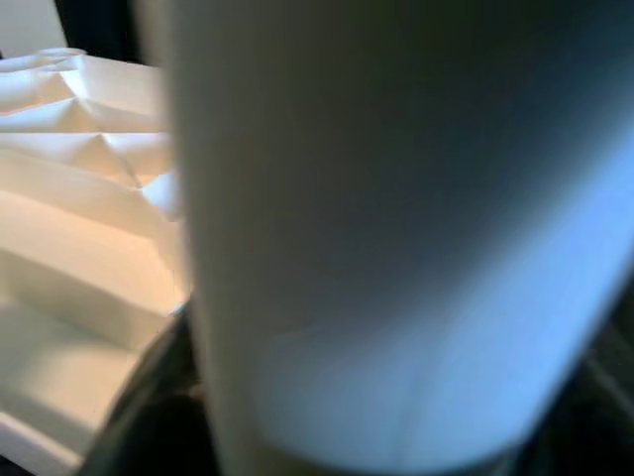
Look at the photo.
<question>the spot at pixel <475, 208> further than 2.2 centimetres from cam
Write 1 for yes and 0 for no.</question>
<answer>1</answer>
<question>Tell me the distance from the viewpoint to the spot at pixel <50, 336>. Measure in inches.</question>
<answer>5.9 inches</answer>
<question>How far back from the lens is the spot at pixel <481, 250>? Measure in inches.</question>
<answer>2.1 inches</answer>
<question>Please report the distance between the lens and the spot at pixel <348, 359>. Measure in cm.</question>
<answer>5.7 centimetres</answer>
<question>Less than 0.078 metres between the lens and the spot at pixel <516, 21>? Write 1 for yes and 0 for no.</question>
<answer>1</answer>
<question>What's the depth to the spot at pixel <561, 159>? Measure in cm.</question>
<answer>5.1 centimetres</answer>
